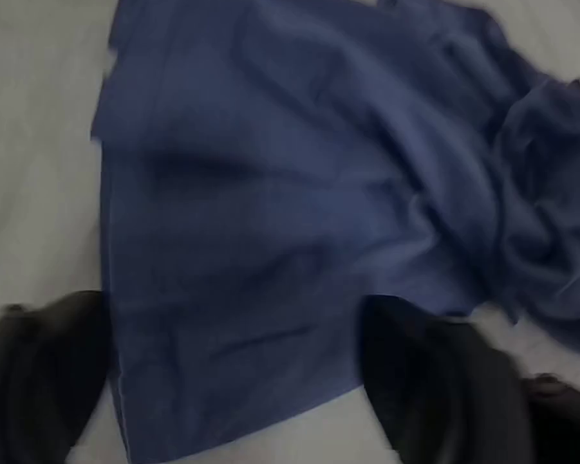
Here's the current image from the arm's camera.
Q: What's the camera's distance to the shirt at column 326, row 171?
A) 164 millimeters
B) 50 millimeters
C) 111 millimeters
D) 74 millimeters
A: A
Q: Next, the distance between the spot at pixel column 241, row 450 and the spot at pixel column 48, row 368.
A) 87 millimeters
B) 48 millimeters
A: A
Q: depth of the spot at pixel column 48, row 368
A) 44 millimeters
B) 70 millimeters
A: B
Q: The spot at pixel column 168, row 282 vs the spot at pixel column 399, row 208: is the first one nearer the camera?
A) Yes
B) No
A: A
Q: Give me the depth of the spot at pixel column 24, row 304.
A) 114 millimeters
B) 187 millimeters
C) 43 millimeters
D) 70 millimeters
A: A
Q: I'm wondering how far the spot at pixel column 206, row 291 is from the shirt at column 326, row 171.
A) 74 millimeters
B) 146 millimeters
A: A
